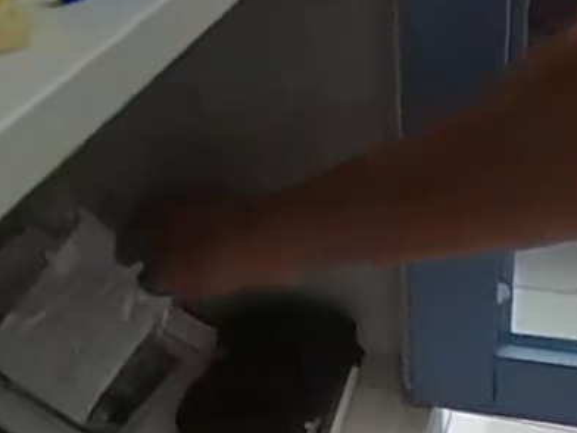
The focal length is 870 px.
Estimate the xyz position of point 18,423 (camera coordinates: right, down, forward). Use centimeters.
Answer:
(-18.9, 14.5, 61.0)

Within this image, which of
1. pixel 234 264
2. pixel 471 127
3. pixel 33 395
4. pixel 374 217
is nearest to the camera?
pixel 471 127

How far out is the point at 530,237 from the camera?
0.442 m

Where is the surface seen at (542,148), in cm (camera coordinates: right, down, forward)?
(12.0, -3.2, 41.3)

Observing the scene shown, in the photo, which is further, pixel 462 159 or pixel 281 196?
pixel 281 196

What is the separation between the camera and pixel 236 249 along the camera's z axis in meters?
0.516

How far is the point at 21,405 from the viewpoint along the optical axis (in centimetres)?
61.4

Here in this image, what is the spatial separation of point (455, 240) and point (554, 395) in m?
0.226

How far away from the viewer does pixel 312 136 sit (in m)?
0.671

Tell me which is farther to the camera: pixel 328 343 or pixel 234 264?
pixel 328 343

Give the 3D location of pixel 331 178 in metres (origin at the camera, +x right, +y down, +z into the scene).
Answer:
(0.024, -0.021, 0.480)

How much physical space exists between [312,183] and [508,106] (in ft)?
0.411

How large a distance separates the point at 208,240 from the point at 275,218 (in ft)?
0.161

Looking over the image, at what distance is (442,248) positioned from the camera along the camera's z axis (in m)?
0.459

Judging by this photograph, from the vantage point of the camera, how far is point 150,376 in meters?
0.677

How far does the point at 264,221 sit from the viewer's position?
50.5 centimetres

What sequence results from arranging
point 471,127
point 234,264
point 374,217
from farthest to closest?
point 234,264 → point 374,217 → point 471,127

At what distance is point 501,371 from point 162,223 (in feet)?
0.874

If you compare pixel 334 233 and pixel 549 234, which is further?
pixel 334 233

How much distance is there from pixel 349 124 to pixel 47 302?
0.262m

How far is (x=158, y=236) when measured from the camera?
0.541 m

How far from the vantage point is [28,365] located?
0.625 meters

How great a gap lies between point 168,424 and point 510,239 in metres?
0.320
